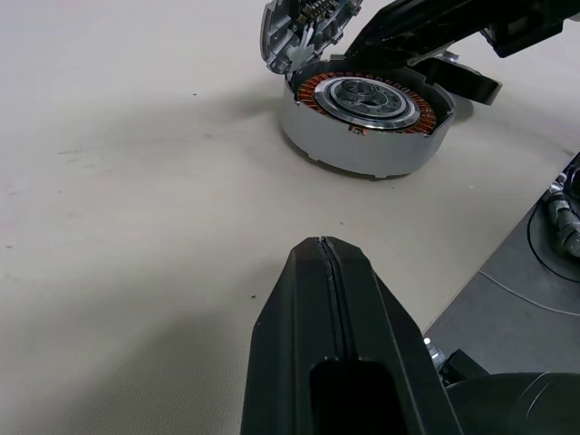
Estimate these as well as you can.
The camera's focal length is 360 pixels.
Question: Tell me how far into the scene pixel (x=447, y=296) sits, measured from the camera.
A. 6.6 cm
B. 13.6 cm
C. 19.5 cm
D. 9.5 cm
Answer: B. 13.6 cm

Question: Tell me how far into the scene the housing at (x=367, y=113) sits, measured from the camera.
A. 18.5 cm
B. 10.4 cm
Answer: A. 18.5 cm

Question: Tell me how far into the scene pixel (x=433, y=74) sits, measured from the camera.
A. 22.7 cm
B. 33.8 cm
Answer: A. 22.7 cm

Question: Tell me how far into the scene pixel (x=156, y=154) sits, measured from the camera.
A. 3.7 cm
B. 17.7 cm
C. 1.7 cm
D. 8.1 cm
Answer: B. 17.7 cm

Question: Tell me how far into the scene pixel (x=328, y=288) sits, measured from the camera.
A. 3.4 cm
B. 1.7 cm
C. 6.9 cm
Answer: C. 6.9 cm

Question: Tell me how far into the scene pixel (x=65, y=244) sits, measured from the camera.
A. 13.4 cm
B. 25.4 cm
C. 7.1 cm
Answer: A. 13.4 cm

